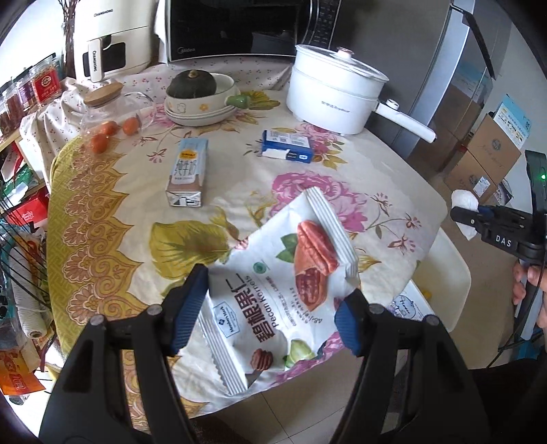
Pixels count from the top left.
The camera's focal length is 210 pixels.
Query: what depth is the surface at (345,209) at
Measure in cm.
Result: 31.5 centimeters or so.
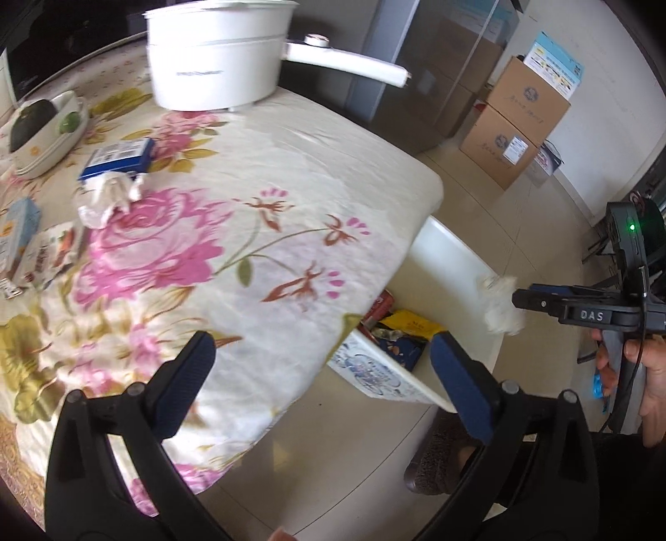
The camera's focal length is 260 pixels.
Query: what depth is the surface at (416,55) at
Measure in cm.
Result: 34.8 centimeters or so.
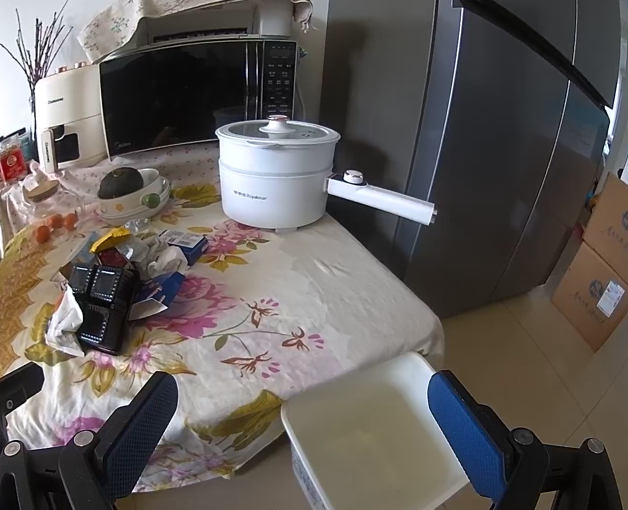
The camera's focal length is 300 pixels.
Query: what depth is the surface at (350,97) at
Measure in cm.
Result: 73.4 centimeters or so.
